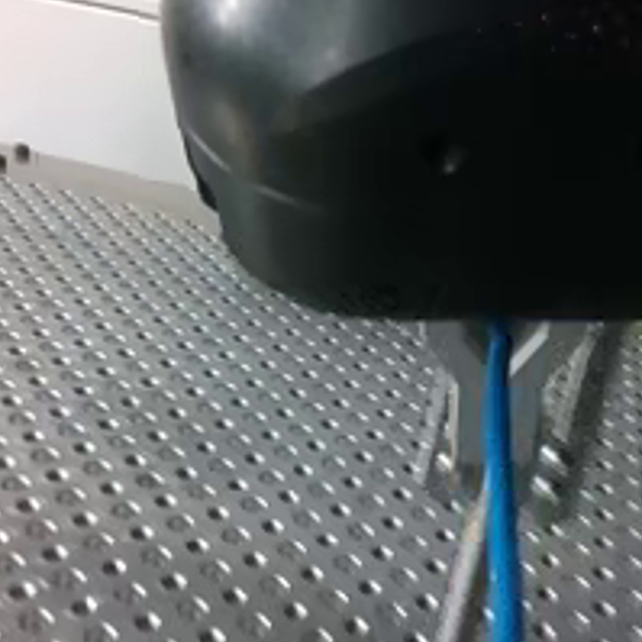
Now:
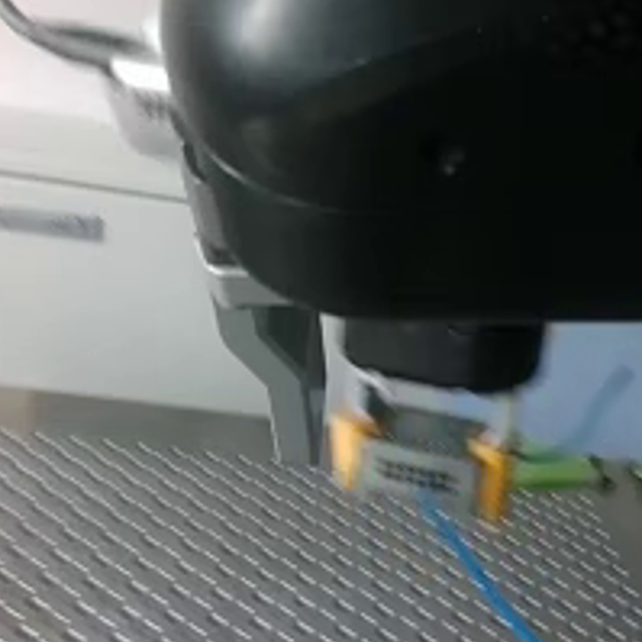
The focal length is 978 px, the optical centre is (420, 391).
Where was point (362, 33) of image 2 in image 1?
moved
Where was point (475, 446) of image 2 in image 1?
hidden
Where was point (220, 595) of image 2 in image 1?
[321, 357]
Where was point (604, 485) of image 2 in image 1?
out of view
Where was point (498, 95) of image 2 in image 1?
on the gripper
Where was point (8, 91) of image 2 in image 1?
out of view
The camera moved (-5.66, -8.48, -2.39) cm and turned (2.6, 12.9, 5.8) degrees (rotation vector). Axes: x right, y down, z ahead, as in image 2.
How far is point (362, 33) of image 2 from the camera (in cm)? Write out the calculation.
Same point in image 1: it moved, so can't triangulate
Depth by eye ≈ 7.5 cm
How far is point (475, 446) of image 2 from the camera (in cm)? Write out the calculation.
Same point in image 1: hidden, so can't triangulate
Depth by eye ≈ 35.2 cm
